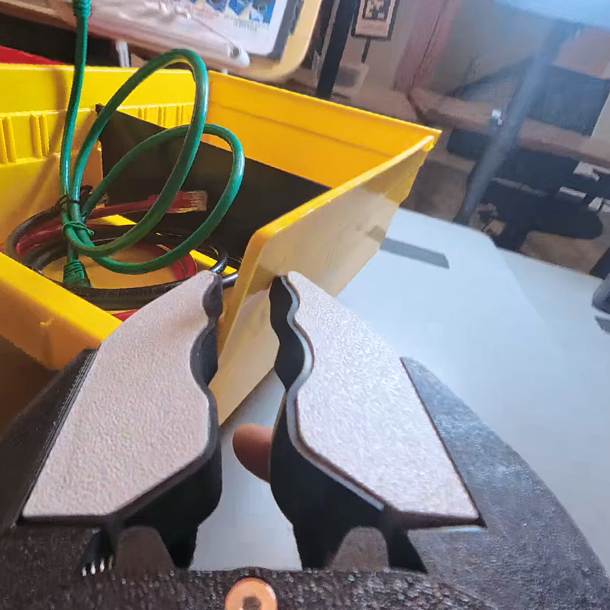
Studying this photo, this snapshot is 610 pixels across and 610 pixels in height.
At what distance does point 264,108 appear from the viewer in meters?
0.36

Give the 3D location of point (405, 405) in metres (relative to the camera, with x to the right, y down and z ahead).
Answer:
(0.018, 0.019, 0.084)

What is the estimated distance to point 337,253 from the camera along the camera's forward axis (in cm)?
21.2

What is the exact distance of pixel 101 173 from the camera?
300mm

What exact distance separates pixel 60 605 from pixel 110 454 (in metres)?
0.03

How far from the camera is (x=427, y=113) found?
1.68 metres

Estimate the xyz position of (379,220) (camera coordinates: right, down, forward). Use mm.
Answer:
(44, -53, 273)

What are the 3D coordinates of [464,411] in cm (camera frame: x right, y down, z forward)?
(2.9, 2.0, 8.5)

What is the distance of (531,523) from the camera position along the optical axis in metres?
0.07

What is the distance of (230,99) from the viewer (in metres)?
0.36

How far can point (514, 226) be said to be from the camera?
2243mm

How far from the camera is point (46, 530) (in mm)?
57

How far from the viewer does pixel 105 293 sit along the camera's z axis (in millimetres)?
191
